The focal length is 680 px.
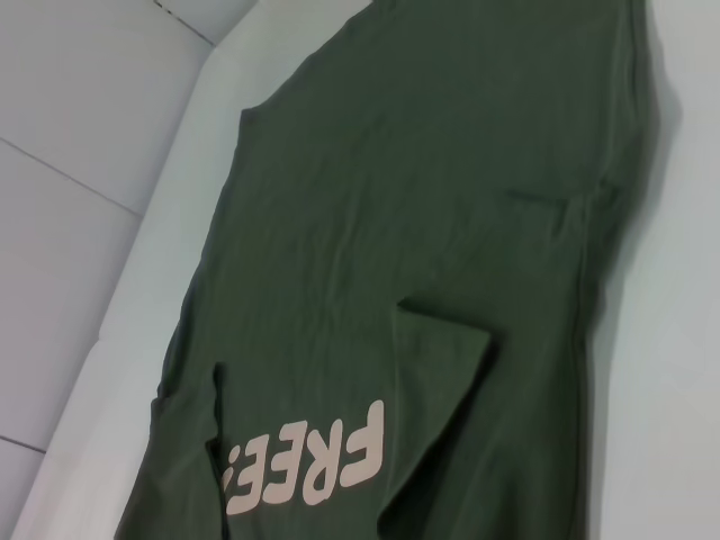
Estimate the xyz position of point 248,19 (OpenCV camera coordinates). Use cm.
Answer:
(-20.3, -43.4, 117.6)

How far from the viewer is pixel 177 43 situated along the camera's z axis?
4.127ft

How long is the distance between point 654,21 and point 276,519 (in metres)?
0.36

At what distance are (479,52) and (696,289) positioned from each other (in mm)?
285

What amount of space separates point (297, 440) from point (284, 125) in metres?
0.42

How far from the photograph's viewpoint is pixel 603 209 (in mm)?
328

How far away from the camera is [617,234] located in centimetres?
31.7

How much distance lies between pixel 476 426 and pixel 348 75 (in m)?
0.46

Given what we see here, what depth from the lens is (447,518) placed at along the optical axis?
31.2 centimetres

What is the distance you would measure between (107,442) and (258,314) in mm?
279

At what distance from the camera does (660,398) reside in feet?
0.86

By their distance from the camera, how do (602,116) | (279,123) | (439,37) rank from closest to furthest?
(602,116) → (439,37) → (279,123)

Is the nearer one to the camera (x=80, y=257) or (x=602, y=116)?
(x=602, y=116)

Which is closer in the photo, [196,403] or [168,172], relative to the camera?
[196,403]

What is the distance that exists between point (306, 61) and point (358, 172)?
0.30m

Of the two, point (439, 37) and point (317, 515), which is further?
point (439, 37)

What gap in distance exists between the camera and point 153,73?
1.21 meters

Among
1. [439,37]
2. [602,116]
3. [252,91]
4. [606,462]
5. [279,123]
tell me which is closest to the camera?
[606,462]

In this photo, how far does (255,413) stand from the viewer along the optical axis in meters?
0.50

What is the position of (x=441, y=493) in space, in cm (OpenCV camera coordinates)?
(3.5, 10.3, 32.1)

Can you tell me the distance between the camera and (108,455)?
2.331 ft

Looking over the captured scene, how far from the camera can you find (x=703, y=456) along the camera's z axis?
24.1 centimetres

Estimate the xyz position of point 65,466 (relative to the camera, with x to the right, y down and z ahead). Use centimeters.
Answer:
(-35.3, 22.7, 80.8)
